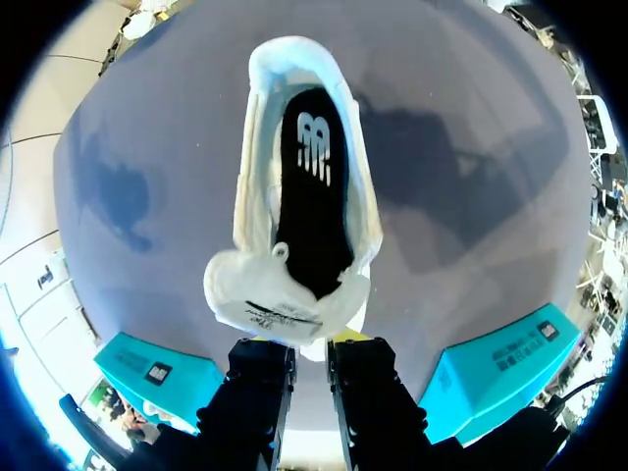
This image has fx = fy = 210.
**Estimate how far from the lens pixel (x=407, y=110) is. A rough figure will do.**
17 cm or so.

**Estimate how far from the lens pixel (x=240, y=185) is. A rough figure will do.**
12 cm or so.

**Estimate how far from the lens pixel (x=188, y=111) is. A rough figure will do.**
18 cm or so.

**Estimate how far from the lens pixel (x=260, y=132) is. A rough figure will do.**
12 cm or so.

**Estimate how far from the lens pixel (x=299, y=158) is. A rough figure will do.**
16 cm or so.

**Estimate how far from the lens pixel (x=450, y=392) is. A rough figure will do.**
20 cm or so.

